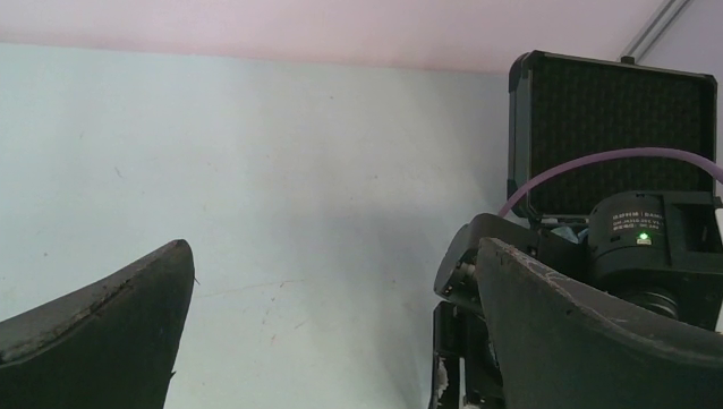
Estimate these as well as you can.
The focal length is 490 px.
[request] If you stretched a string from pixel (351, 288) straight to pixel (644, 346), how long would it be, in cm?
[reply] Approximately 47.0 cm.
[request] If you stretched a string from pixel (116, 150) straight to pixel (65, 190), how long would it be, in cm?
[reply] Approximately 7.8 cm.
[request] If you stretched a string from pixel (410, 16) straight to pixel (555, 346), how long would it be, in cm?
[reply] Approximately 74.7 cm.
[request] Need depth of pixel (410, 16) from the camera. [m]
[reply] Approximately 0.768 m.
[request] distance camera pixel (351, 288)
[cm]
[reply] Approximately 53.4 cm.
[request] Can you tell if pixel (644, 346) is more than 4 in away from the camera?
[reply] No.
